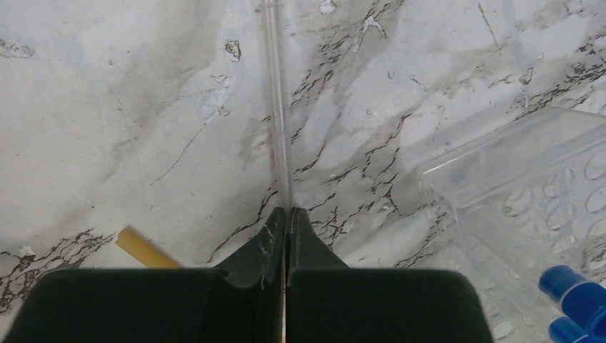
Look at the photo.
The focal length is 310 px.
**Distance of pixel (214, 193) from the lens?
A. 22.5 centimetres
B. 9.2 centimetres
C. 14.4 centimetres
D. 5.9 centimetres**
C

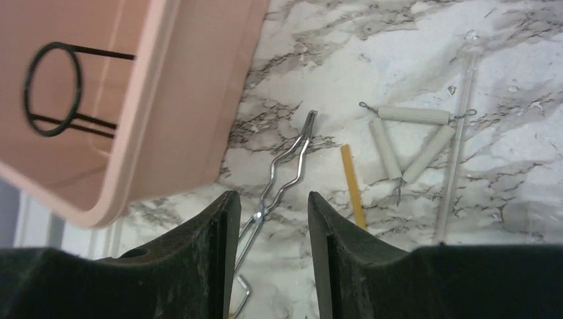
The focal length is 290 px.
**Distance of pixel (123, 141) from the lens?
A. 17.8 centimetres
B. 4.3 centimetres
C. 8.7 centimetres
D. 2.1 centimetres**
A

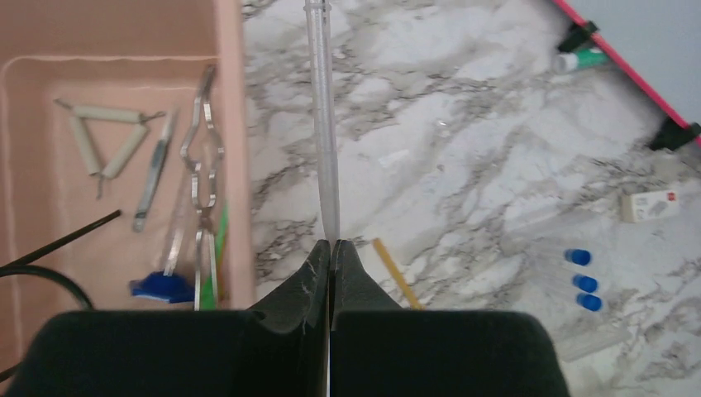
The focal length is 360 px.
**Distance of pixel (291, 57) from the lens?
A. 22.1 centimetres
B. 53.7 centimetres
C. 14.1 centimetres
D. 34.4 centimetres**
D

